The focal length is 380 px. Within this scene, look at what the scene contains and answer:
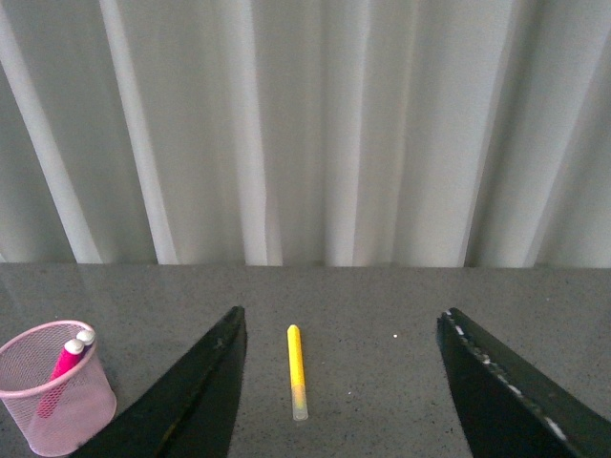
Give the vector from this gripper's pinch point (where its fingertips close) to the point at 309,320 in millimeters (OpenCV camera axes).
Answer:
(-2, 100, 439)

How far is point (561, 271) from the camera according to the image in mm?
642

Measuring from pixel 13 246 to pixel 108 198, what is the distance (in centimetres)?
20.4

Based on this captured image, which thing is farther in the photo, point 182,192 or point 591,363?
point 182,192

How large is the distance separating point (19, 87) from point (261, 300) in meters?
0.44

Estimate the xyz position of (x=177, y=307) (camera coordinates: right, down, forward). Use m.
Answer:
(-0.192, 0.110, 0.564)

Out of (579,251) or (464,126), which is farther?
(579,251)

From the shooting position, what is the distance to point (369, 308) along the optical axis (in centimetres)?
56.0

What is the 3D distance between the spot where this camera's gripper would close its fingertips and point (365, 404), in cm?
36.0

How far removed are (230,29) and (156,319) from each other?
40.8 centimetres

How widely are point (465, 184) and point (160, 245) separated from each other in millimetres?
507

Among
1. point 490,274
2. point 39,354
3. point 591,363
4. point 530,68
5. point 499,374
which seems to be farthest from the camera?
point 490,274

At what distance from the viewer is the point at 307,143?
598mm

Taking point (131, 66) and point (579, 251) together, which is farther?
point (579, 251)

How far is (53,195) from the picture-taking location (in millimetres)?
595

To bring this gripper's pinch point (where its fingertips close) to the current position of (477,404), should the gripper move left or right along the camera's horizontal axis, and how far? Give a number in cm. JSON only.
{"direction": "right", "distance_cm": 2.8}

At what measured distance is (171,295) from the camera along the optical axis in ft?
1.94

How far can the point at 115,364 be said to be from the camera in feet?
1.53

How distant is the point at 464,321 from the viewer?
90 millimetres

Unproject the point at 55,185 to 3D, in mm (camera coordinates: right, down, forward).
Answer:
(-385, -74, 580)

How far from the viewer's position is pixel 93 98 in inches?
22.07

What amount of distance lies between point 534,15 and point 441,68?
136mm

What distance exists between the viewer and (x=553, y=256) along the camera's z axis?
0.68 metres

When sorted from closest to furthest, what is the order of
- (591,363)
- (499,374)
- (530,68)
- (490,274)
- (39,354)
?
(499,374) → (39,354) → (591,363) → (530,68) → (490,274)

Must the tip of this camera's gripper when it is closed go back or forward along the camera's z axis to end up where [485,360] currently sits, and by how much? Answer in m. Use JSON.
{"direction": "back", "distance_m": 0.024}

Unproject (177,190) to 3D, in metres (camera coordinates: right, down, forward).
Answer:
(-0.204, -0.069, 0.600)

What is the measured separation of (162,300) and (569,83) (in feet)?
2.15
